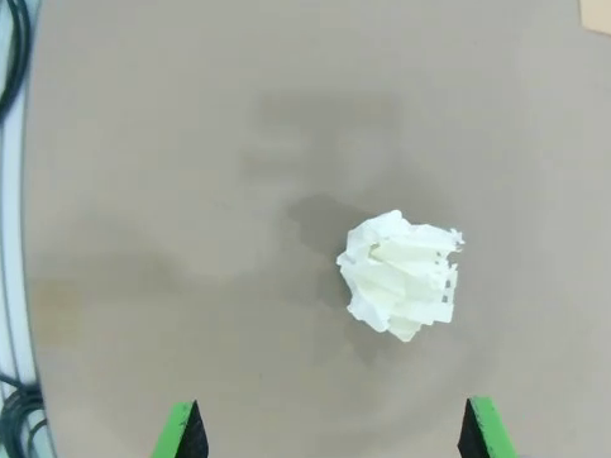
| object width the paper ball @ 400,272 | 7cm |
